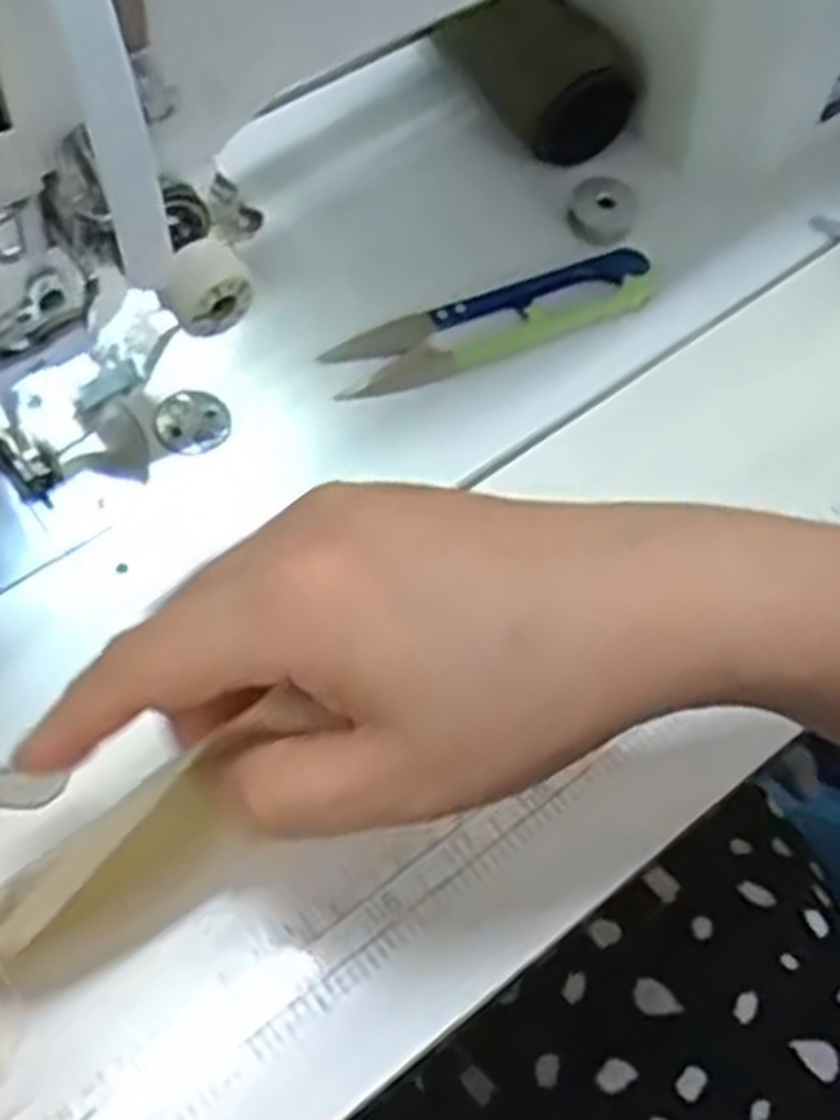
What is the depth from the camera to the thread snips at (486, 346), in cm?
41.7
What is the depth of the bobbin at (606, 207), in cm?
43.9
